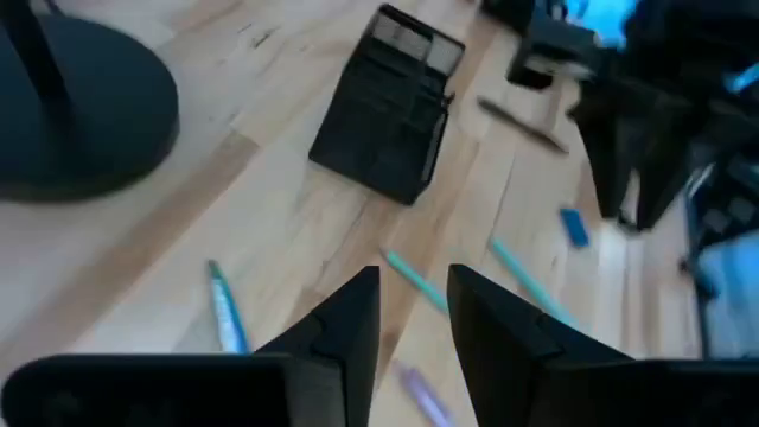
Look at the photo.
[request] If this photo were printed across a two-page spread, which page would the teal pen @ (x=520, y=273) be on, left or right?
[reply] right
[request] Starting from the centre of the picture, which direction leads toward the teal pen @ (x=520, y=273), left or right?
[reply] right
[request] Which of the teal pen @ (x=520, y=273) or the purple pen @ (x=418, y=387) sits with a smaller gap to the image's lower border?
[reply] the purple pen
